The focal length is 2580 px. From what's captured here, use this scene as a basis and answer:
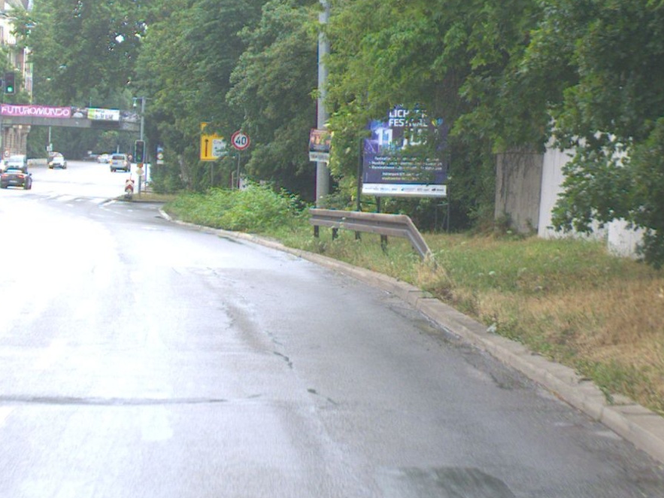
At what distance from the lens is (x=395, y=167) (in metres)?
52.9

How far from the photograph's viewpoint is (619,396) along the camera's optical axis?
52.2 feet

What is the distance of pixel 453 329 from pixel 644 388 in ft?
25.9

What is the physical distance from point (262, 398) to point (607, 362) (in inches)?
107

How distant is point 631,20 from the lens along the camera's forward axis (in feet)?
64.4

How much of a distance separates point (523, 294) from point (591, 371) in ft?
29.1

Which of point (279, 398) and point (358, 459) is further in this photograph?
point (279, 398)

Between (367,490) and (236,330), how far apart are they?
1060 centimetres

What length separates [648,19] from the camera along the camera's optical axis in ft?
64.4

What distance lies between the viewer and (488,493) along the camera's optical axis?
39.3 ft

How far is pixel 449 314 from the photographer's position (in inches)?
1037

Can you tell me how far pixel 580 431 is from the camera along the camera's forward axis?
15.0 m

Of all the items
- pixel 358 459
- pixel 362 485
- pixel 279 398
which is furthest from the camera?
pixel 279 398

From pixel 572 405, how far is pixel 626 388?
1.16 feet

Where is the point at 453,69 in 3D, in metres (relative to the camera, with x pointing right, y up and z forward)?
(2.06, 3.00, 43.38)

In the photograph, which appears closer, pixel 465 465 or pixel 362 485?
pixel 362 485

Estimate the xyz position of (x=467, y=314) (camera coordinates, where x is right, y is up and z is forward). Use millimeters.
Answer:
(1335, -642, 25433)

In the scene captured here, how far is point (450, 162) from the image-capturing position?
173 ft

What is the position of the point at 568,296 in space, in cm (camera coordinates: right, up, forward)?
(237, -48, 2588)

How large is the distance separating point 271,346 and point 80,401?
503 centimetres

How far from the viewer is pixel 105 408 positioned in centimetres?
1566

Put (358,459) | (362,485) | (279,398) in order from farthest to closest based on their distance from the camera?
(279,398) → (358,459) → (362,485)
